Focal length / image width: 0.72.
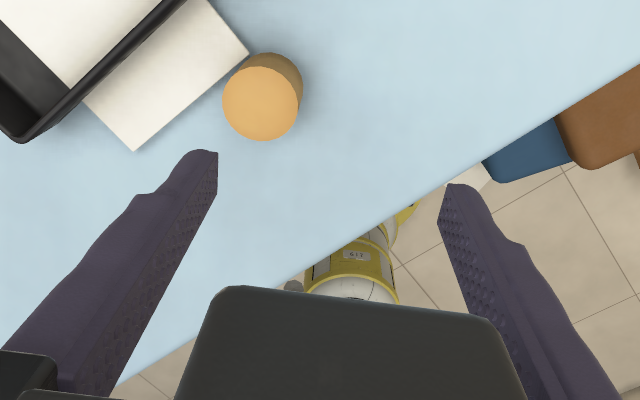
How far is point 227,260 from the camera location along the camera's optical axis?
47.4cm

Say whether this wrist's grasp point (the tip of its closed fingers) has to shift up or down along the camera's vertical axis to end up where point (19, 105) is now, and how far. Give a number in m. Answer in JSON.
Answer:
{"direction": "up", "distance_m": 0.074}

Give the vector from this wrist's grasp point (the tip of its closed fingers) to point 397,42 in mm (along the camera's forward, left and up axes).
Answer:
(202, -58, 120)

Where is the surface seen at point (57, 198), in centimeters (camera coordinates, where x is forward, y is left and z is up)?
(44.9, 25.2, 0.1)

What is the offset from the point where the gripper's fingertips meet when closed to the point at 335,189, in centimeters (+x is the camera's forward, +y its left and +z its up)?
(26.4, -1.1, 0.5)

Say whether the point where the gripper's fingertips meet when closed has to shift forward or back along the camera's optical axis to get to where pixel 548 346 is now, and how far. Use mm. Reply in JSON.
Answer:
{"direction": "back", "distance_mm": 74}

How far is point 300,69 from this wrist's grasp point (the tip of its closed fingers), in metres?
0.239

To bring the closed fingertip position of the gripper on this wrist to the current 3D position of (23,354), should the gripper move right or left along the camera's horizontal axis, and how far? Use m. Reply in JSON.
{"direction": "left", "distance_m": 0.051}

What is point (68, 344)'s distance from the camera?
0.080 metres

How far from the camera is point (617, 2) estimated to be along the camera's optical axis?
1.151 feet

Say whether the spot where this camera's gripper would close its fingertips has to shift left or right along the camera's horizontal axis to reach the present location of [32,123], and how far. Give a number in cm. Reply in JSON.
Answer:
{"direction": "left", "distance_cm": 24.4}

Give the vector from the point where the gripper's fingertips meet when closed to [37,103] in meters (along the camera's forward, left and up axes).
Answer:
(0.231, 0.245, 0.078)

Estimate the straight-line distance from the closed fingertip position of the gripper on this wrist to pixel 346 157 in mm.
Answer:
252

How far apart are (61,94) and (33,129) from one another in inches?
1.84

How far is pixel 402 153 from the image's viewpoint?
16.27 inches

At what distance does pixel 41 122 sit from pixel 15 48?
0.238 feet

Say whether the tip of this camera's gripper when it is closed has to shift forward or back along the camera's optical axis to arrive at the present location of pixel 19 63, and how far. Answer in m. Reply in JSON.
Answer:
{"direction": "forward", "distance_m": 0.215}

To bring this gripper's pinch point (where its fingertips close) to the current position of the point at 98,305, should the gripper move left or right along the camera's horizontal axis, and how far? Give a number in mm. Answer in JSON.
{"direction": "left", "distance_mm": 46}

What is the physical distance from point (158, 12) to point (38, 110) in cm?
16.2

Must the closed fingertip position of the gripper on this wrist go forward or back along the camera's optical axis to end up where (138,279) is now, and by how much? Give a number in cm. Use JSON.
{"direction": "back", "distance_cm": 6.9}
